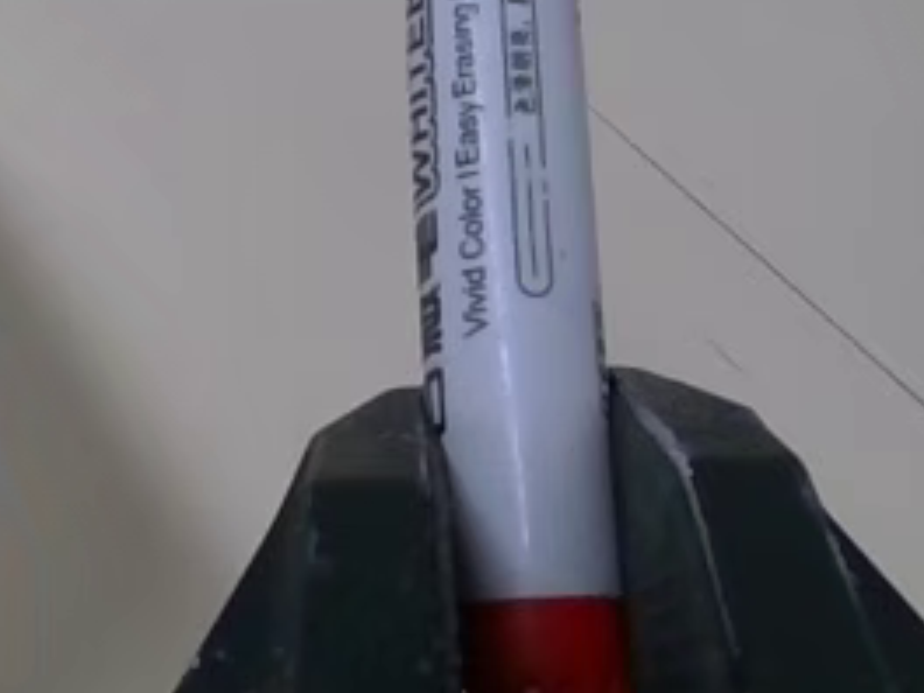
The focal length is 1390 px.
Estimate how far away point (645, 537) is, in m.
0.081
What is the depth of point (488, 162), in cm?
9.6
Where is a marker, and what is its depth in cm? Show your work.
Position in the image: (495, 57)
Endpoints: (421, 310), (596, 297)
Size in the image = sqrt((596 - 421)^2 + (310 - 297)^2) = 175 px
Physical size: about 1.2 cm
Distance = focal length * physical size / size in the image = 1390 * 1.2 / 175 = 9.5 cm
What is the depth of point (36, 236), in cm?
27.1
